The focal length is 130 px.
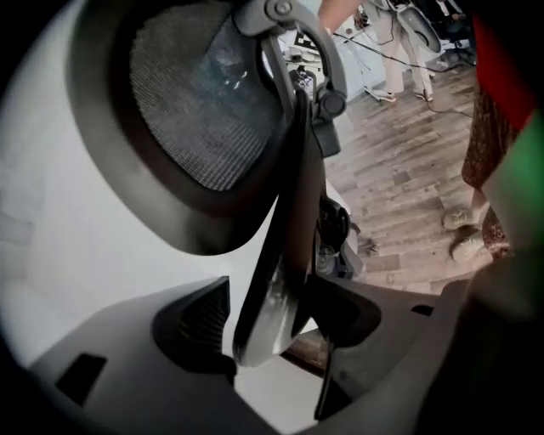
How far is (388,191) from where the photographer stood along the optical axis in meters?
0.81

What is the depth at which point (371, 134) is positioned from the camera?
1067 millimetres

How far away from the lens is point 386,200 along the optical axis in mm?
812

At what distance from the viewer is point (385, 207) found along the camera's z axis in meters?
0.80

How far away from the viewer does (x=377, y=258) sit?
742 mm

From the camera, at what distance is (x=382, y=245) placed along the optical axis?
741 millimetres

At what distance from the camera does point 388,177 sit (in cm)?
83.0

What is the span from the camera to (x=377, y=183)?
2.967 feet
